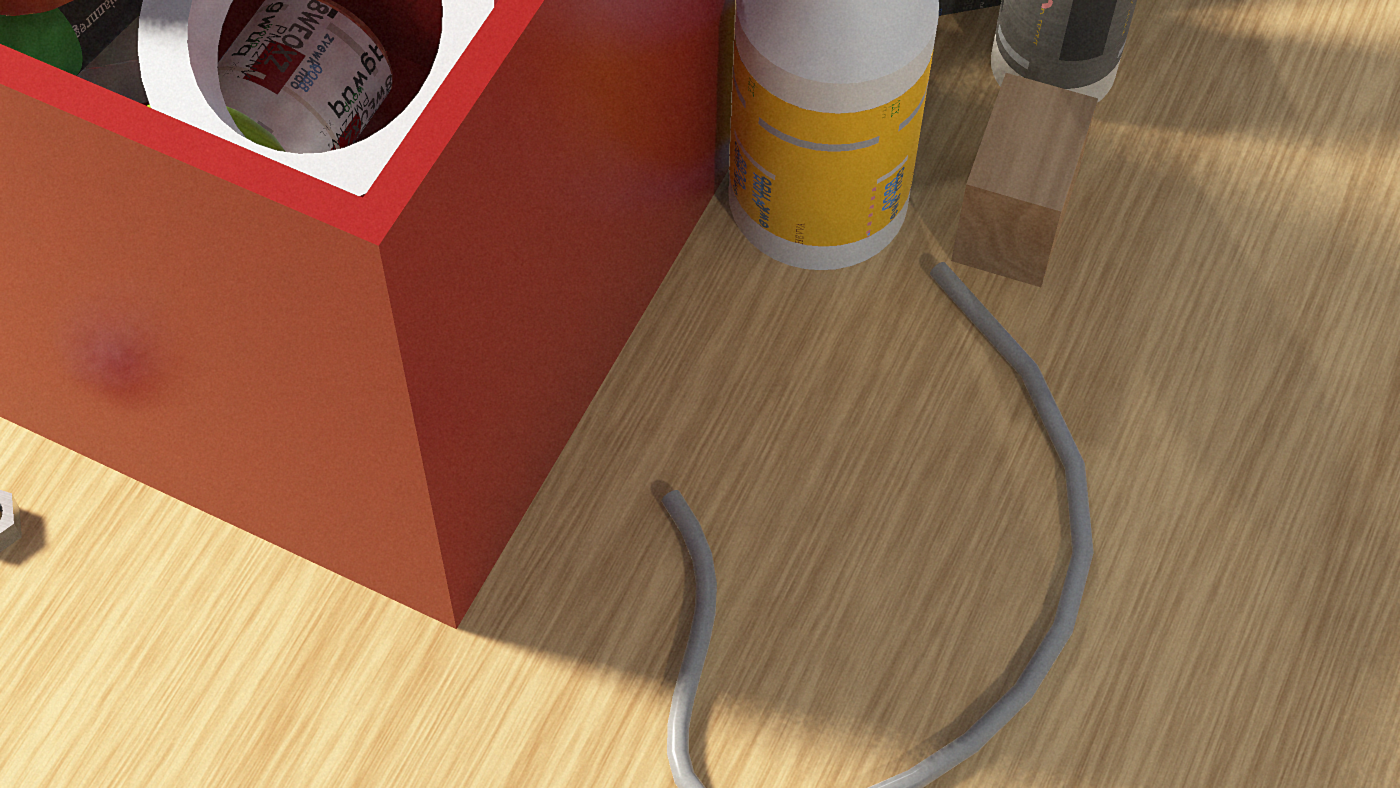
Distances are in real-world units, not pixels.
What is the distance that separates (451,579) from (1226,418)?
267 millimetres

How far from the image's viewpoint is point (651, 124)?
0.690 m

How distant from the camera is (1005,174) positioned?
0.747m

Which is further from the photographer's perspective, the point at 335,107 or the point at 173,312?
the point at 335,107

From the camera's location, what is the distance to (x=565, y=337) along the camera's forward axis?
0.696 meters

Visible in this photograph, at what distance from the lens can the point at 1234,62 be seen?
0.830 metres

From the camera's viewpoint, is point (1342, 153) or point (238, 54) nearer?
point (238, 54)

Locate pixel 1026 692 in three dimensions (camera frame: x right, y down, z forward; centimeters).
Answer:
(10.2, 9.3, 69.8)

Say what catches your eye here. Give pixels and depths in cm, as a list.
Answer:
- block [1023, 179]: 74.6 cm

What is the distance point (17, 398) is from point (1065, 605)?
34.4cm

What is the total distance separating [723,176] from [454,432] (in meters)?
0.206

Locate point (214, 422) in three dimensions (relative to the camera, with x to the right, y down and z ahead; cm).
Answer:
(-14.4, 0.8, 66.3)

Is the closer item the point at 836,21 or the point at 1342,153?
the point at 836,21

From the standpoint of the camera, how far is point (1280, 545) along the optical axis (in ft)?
2.400

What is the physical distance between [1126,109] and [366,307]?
0.367 metres

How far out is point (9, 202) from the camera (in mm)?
601

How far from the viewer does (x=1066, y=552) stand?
2.393 ft

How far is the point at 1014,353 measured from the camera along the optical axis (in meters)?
0.759
